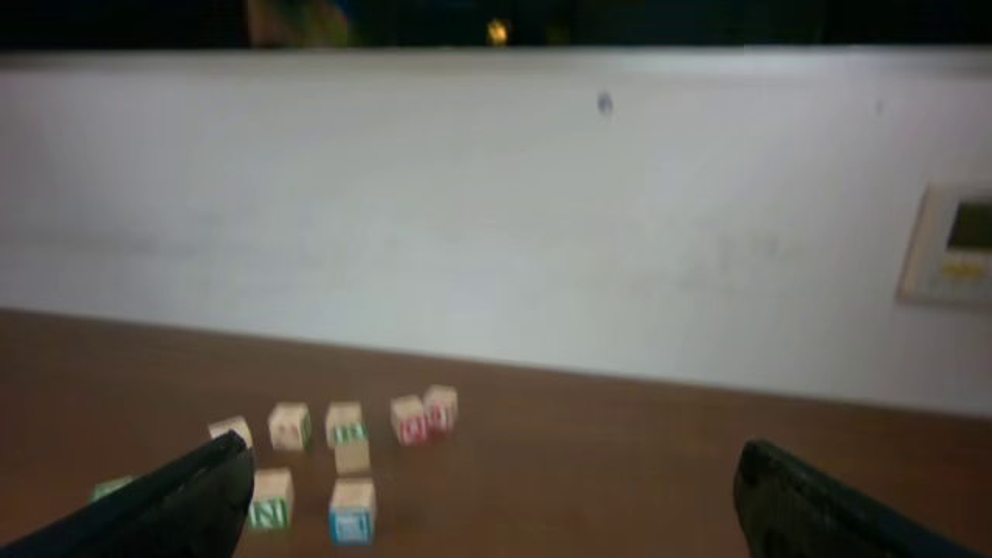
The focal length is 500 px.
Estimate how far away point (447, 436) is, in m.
0.520
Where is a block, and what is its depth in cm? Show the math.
Location: (352, 498)
Opposite edges: (330, 512), (374, 512)
Size in pixels = 374 - 330 = 44 px
True size ≈ 3.2 cm
Distance = focal length * true size / size in pixels = 500 * 3.2 / 44 = 36.4 cm
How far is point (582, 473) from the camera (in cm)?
46.9
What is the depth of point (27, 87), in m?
0.705
